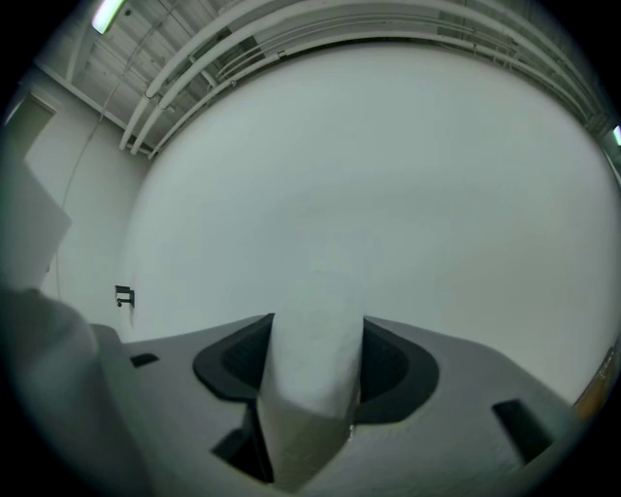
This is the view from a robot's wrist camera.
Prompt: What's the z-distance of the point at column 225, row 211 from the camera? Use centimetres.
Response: roughly 31 centimetres

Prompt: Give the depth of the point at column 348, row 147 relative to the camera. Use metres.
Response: roughly 0.25 metres

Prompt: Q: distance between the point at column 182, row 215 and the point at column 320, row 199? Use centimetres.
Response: roughly 46 centimetres

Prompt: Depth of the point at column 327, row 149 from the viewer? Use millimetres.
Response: roughly 261 millimetres

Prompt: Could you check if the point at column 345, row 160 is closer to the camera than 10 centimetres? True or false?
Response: false

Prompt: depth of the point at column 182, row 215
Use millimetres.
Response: roughly 381 millimetres

